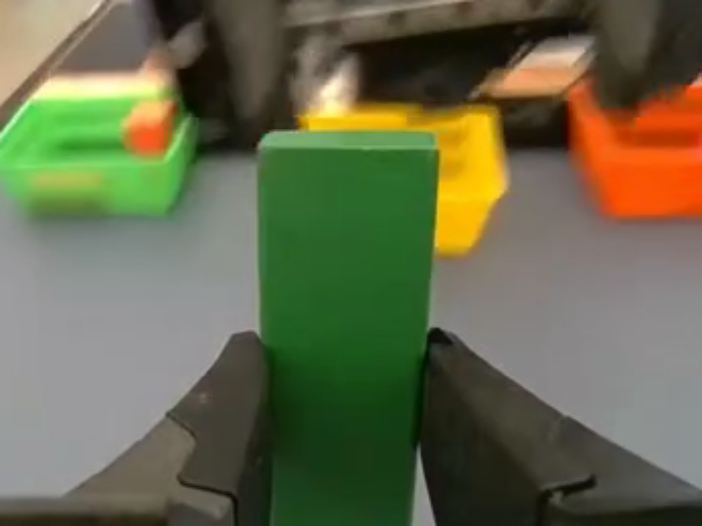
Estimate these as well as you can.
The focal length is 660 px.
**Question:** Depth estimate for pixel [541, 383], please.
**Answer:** The depth is 372 millimeters.

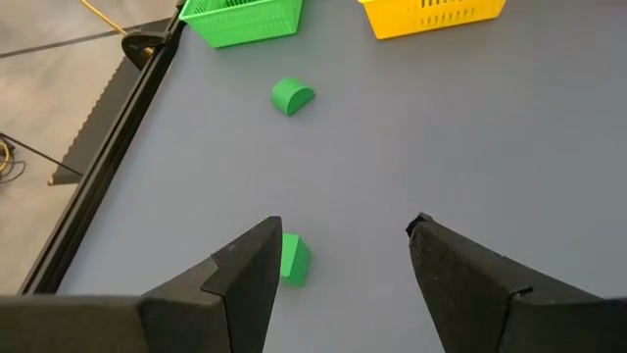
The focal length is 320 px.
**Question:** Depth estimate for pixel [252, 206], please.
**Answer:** The depth is 285 millimeters.

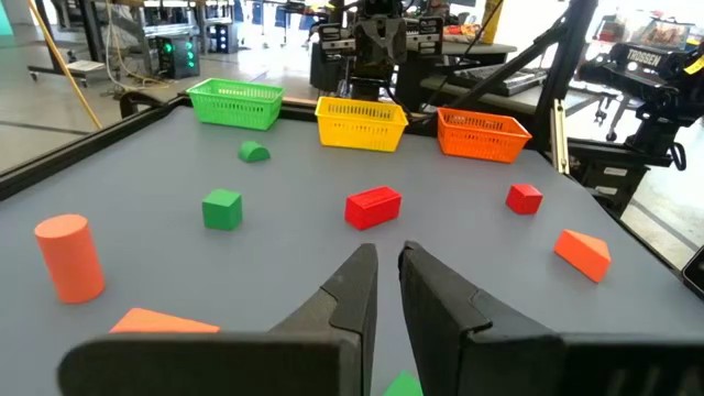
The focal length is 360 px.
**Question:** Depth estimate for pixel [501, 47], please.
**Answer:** The depth is 1127 millimeters.

